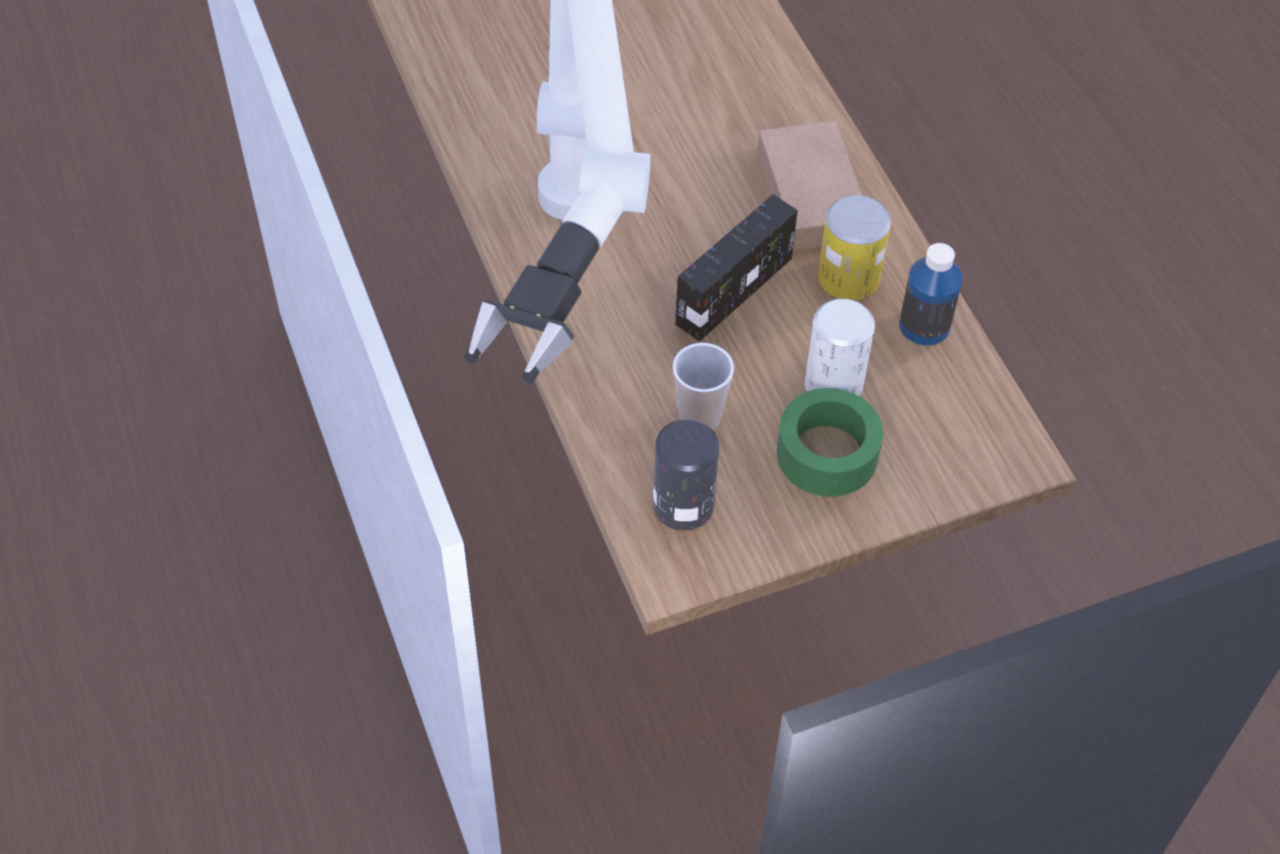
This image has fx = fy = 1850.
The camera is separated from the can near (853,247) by 2.09m.
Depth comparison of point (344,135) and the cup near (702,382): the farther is point (344,135).
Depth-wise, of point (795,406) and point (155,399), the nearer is point (795,406).
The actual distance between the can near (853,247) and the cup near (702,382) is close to 0.23m.
